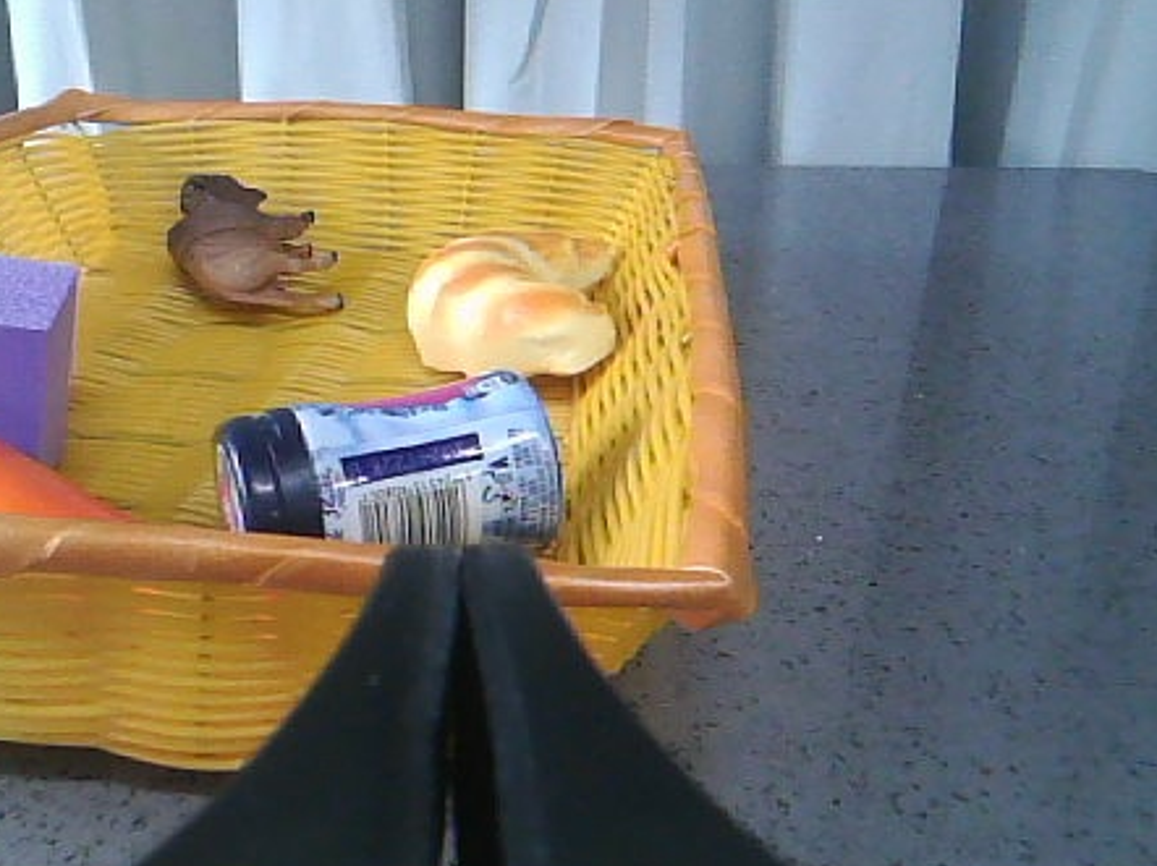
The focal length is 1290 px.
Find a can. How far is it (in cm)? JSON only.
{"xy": [451, 461], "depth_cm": 31.1}
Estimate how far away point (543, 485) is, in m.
0.32
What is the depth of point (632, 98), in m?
0.76
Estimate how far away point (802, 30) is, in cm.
72.4
